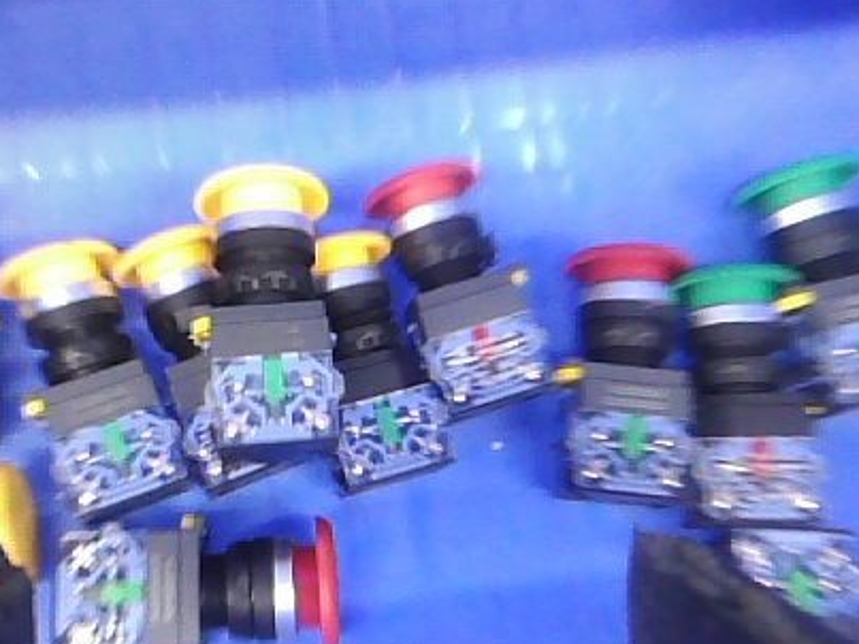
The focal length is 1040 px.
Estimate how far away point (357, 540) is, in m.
0.321
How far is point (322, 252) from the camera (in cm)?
31.0
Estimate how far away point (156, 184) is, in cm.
34.5
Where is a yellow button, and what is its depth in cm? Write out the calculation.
Position in the image: (244, 188)
Opposite edges: (196, 193), (326, 190)
Apparent size = sqrt((326 - 196)**2 + (193 - 190)**2) = 130 px
Actual size ~ 3.6 cm
Distance = focal length * actual size / apparent size = 1040 * 3.6 / 130 = 28.8 cm
